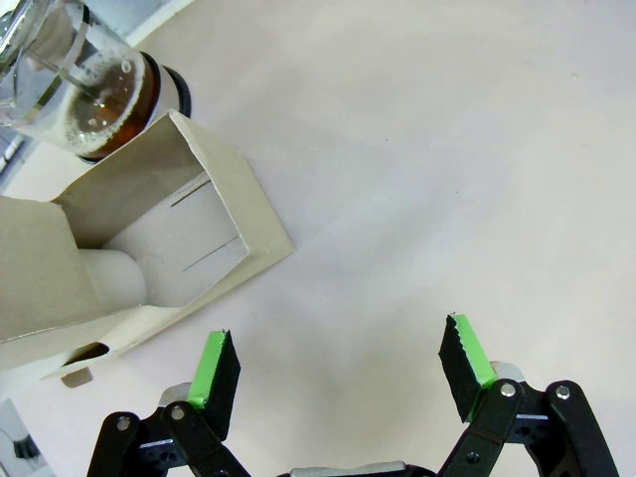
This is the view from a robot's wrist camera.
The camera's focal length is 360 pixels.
From the camera's viewpoint, the closer of the drink @ (114, 94) and the surface at (412, 86) is the drink @ (114, 94).
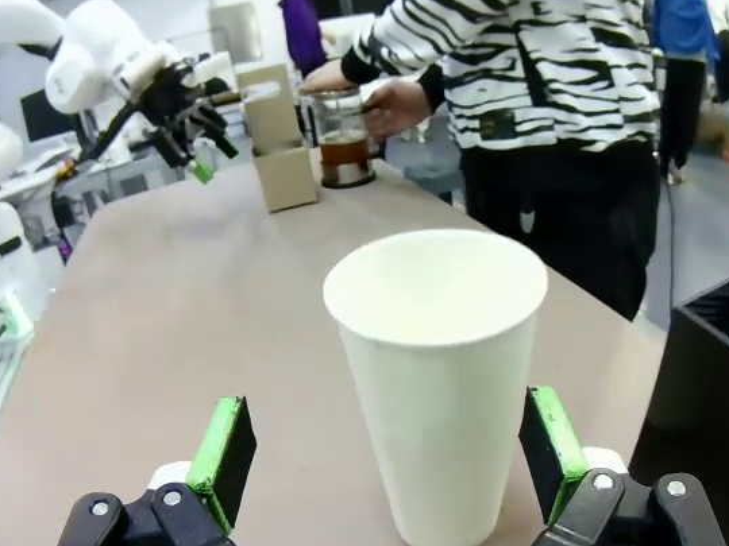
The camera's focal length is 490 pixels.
From the camera's viewpoint, the closer of the cup @ (440, 374) and the brown cardboard carrier @ (284, 159) is the cup.
